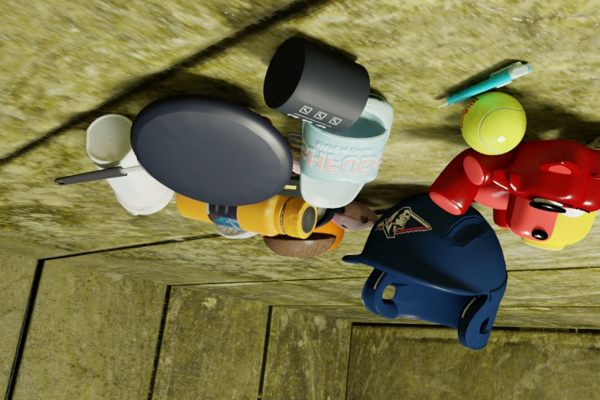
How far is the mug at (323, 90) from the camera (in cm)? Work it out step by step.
Edge pixels: (268, 66), (366, 103)
Real span across the line of sight ≈ 10.4 cm
Span in the image = √((366 − 268)² + (103 − 66)²) = 105 px
Focal length ≈ 660 px
Depth = focal length × real span ÷ span in the image = 660 × 10.4 ÷ 105 = 65.4 cm
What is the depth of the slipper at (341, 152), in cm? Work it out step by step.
Edge pixels: (384, 99), (307, 202)
Real span across the line of sight ≈ 15.4 cm
Span in the image = √((384 − 307)² + (202 − 99)²) = 129 px
Depth = focal length × real span ÷ span in the image = 660 × 15.4 ÷ 129 = 78.8 cm
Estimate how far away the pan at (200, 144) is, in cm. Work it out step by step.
Edge pixels: (132, 123), (290, 176)
Real span across the line of sight ≈ 20.9 cm
Span in the image = √((290 − 132)² + (176 − 123)²) = 167 px
Depth = focal length × real span ÷ span in the image = 660 × 20.9 ÷ 167 = 82.6 cm
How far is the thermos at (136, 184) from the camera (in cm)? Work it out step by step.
Edge pixels: (98, 118), (154, 213)
Real span across the line of sight ≈ 16.2 cm
Span in the image = √((154 − 98)² + (213 − 118)²) = 110 px
Depth = focal length × real span ÷ span in the image = 660 × 16.2 ÷ 110 = 97.2 cm
